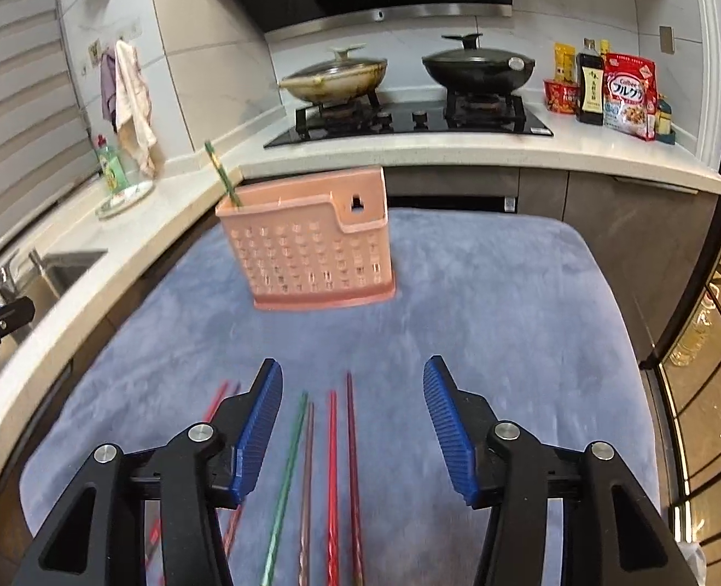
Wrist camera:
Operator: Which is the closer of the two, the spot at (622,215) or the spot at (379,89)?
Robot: From the camera's viewpoint, the closer of the spot at (622,215) and the spot at (379,89) is the spot at (622,215).
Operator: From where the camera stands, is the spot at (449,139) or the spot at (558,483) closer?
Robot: Of the spot at (449,139) and the spot at (558,483), the lower depth value goes to the spot at (558,483).
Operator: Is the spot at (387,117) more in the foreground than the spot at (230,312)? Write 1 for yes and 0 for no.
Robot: 0
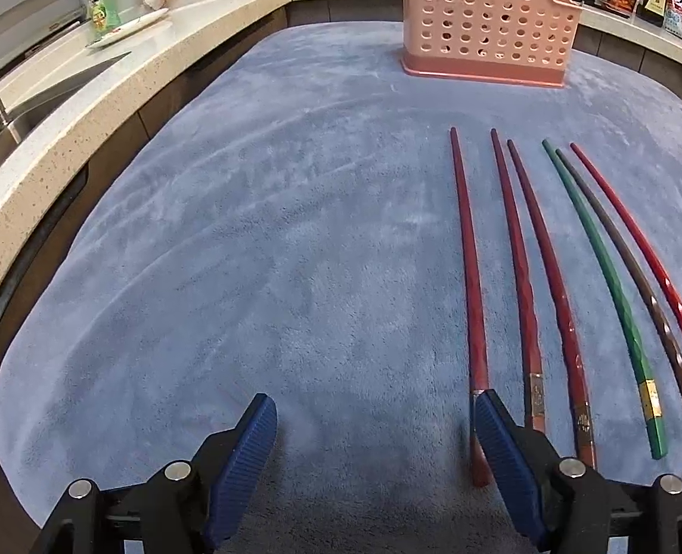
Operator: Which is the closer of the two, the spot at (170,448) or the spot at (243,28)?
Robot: From the camera's viewpoint, the closer of the spot at (170,448) and the spot at (243,28) is the spot at (170,448).
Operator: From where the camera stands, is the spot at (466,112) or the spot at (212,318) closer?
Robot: Of the spot at (466,112) and the spot at (212,318), the lower depth value goes to the spot at (212,318).
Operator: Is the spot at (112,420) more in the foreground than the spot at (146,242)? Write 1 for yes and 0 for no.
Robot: 1
